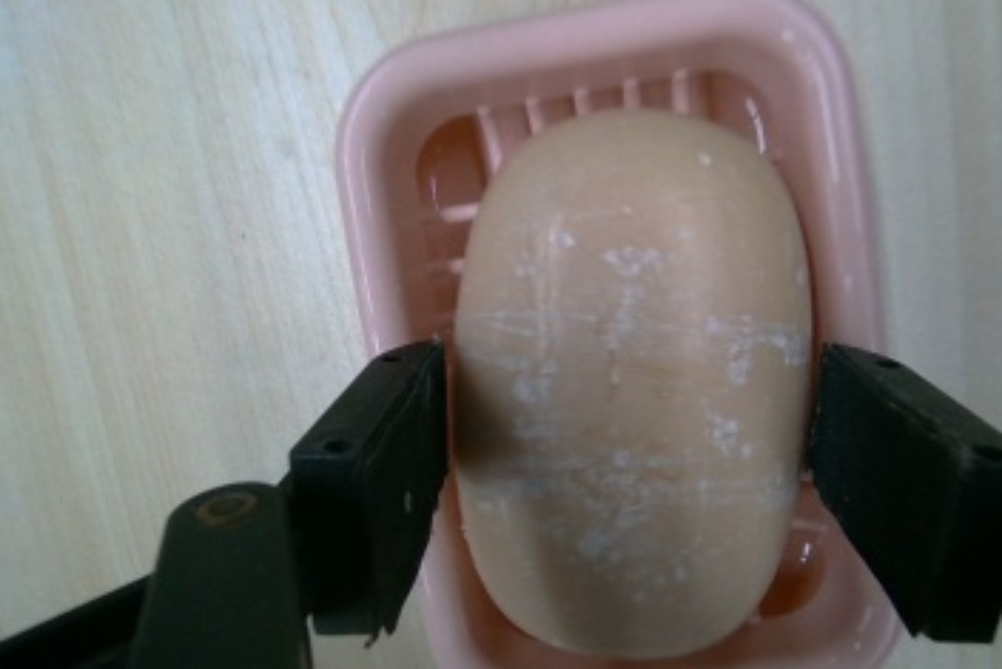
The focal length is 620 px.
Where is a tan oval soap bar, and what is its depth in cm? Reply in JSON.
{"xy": [633, 317], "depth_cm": 9.0}
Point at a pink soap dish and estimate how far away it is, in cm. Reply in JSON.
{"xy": [730, 58], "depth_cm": 9.9}
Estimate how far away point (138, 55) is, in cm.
13.3
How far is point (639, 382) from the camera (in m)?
0.091
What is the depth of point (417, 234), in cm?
10.3
